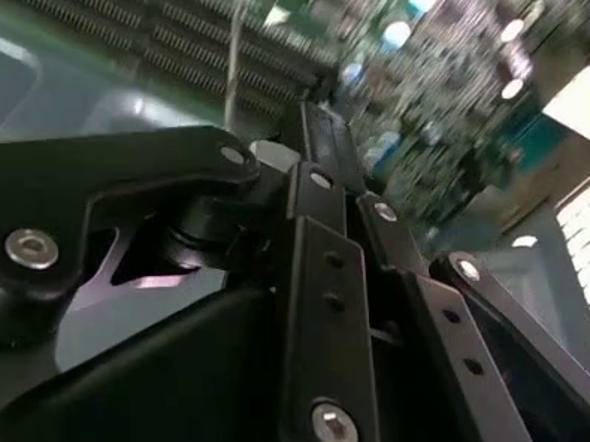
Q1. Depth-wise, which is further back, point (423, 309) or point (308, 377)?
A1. point (423, 309)

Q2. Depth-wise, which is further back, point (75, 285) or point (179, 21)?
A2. point (179, 21)

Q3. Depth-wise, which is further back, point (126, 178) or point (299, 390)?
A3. point (126, 178)

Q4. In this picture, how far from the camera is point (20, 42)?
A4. ~20.9 cm

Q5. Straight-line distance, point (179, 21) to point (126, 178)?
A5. ~12.6 cm

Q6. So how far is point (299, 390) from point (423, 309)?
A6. ~3.5 cm

